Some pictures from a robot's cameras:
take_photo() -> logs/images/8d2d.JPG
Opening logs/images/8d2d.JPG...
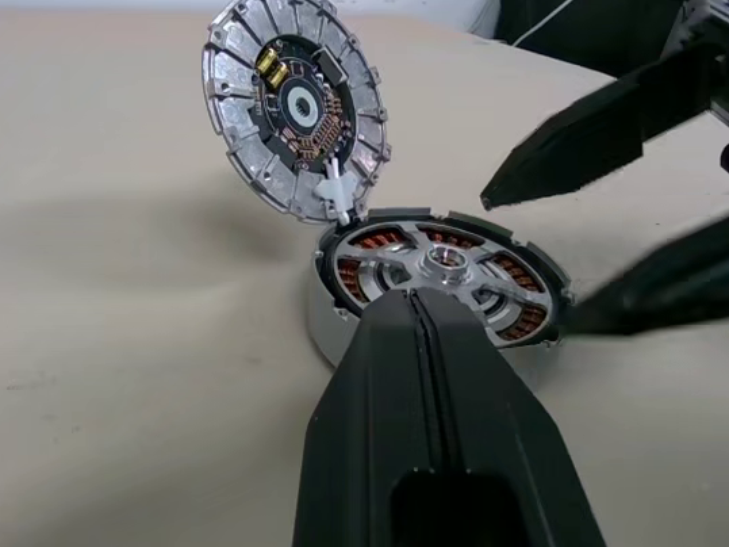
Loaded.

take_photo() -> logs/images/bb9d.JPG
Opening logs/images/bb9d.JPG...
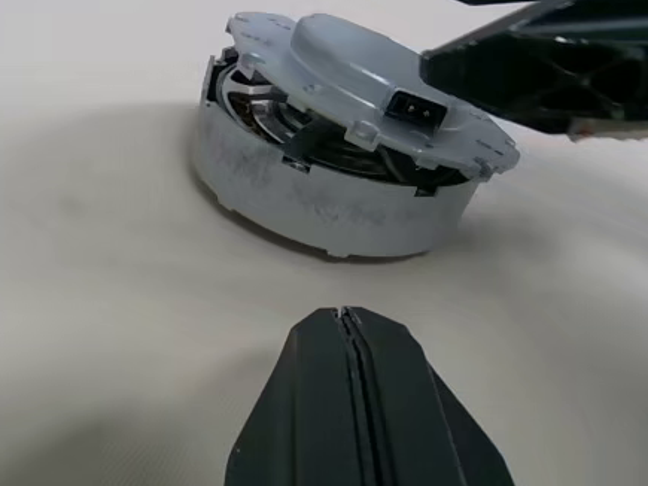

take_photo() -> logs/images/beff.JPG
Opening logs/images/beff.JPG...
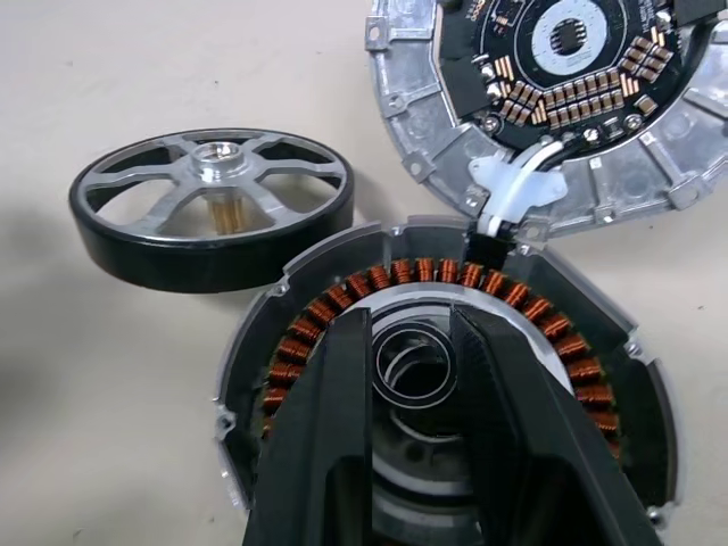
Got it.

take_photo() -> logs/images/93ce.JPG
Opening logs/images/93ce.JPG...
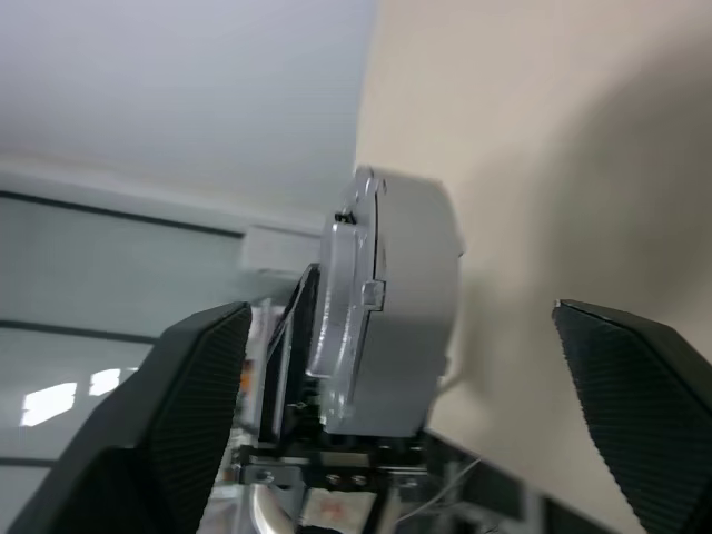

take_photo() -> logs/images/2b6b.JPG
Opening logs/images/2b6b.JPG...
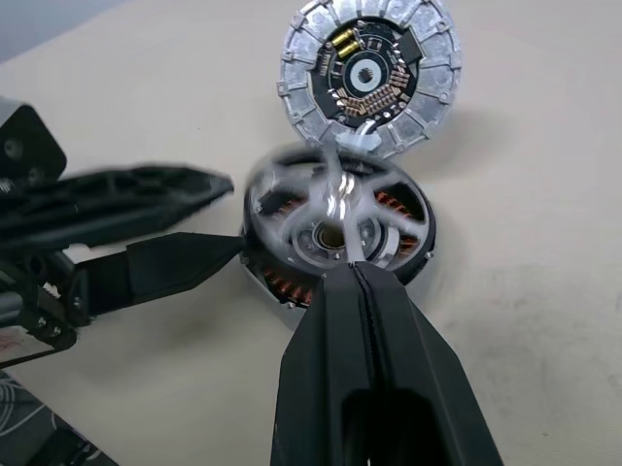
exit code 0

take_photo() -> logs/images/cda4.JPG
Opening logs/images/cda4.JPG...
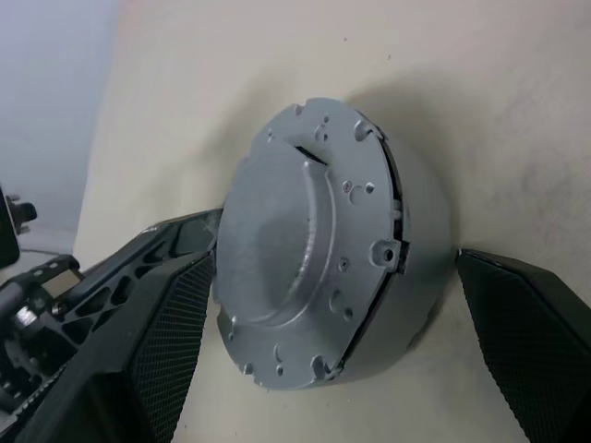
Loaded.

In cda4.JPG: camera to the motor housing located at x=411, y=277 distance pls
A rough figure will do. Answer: About 9 cm
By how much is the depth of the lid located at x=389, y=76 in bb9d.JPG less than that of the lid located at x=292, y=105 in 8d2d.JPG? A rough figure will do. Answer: 4 cm
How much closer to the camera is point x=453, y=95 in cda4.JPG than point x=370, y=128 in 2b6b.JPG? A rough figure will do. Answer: 8 cm
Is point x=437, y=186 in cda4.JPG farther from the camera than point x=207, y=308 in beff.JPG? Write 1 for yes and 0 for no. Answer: 0
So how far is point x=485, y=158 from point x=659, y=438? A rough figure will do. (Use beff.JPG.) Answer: About 7 cm
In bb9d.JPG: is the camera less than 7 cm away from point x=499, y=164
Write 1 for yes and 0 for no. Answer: 0
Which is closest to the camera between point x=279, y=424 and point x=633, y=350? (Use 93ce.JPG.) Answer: Point x=633, y=350
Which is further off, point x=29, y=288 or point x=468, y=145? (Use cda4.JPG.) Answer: Point x=29, y=288
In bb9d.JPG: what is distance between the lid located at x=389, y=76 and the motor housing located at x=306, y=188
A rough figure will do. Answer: About 4 cm
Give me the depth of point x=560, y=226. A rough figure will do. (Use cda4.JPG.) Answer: About 9 cm
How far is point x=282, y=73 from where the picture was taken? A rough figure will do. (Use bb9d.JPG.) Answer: About 16 cm
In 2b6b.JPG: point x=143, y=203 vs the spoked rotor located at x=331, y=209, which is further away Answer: The spoked rotor located at x=331, y=209
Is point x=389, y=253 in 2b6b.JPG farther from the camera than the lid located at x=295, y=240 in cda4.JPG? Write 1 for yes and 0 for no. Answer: 1
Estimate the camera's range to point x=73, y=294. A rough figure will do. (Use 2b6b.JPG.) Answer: About 14 cm
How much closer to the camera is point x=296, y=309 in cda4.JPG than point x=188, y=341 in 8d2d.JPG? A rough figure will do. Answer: 8 cm
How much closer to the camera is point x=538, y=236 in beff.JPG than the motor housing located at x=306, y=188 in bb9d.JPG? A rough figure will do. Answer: 5 cm
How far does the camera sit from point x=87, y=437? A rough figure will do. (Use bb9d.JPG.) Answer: About 10 cm
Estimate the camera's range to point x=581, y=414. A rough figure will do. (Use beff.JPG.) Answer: About 6 cm
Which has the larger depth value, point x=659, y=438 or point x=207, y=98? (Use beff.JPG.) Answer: Point x=207, y=98
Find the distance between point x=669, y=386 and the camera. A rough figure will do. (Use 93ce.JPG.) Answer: About 6 cm
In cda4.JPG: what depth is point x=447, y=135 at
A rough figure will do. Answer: About 11 cm
